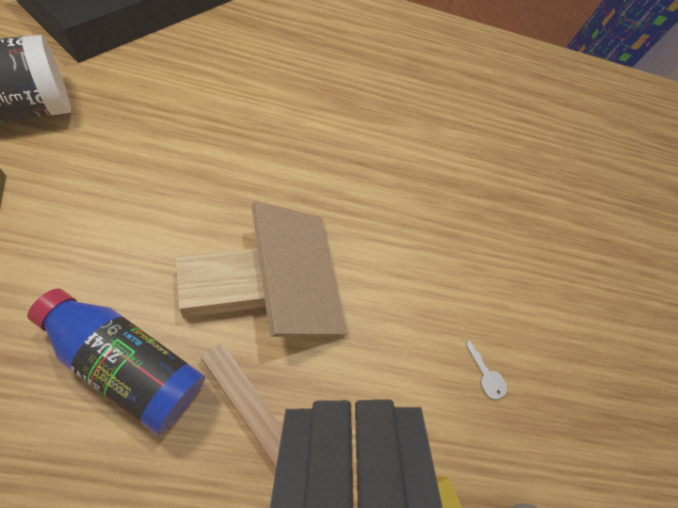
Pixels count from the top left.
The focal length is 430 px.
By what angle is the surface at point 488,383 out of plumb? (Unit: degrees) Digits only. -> 89
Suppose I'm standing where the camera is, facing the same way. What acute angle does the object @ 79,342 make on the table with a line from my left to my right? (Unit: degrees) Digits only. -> 32
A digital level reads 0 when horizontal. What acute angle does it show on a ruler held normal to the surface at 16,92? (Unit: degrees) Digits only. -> 24
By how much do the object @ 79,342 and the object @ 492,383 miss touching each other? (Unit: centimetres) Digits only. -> 23.6
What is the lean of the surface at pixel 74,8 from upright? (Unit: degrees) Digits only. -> 90
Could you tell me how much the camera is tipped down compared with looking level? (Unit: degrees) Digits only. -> 61
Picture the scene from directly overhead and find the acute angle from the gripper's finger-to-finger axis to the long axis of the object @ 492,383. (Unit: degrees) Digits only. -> 65
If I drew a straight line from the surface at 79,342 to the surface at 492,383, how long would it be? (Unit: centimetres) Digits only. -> 33.7
